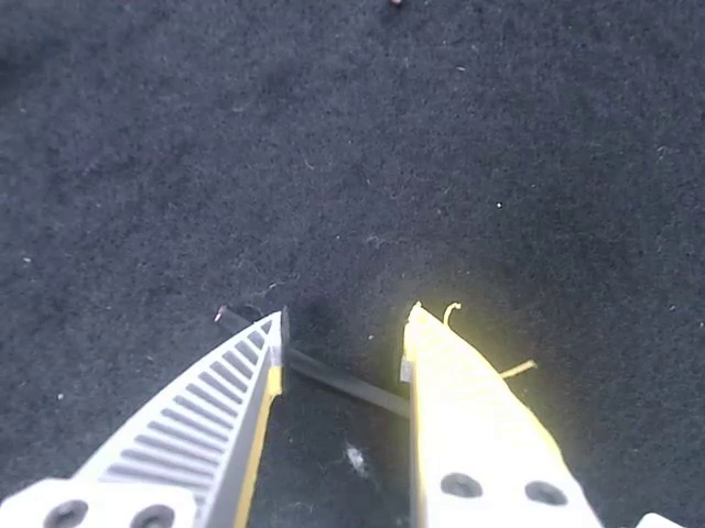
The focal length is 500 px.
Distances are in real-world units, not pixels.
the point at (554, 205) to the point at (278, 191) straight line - 75 mm
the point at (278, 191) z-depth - 128 mm
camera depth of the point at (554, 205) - 138 mm
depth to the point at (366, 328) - 133 mm
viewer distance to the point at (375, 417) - 134 mm
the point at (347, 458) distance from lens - 134 mm
